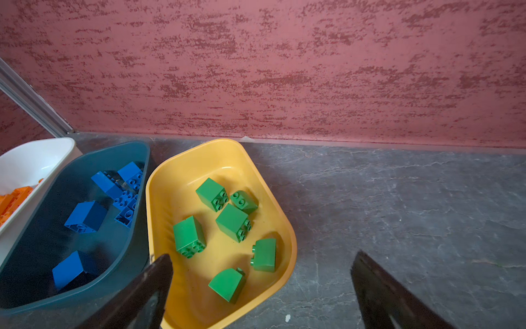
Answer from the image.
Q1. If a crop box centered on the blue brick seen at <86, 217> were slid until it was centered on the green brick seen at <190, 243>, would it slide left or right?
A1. Right.

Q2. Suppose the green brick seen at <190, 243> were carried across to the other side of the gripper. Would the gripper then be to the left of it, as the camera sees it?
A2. Yes.

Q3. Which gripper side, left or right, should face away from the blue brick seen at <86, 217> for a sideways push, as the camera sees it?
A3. Right.

